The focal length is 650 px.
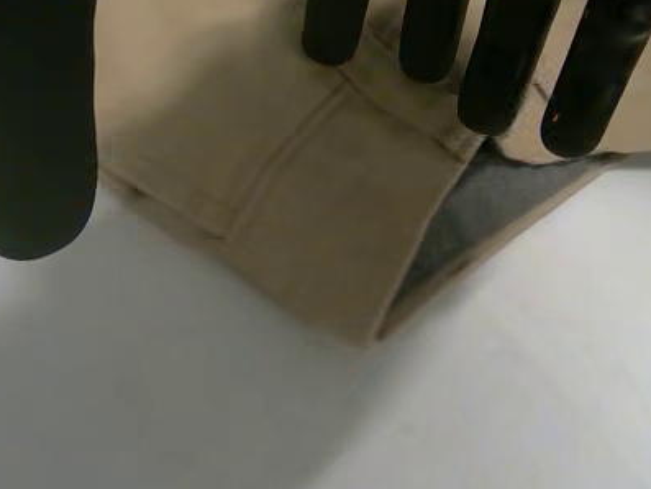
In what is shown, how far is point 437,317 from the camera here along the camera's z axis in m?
0.182

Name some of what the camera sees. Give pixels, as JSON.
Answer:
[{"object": "cloth", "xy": [268, 150]}]

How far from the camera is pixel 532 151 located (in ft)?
0.826

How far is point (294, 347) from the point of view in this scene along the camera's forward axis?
157 millimetres

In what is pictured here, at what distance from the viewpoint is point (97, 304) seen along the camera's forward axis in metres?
0.142
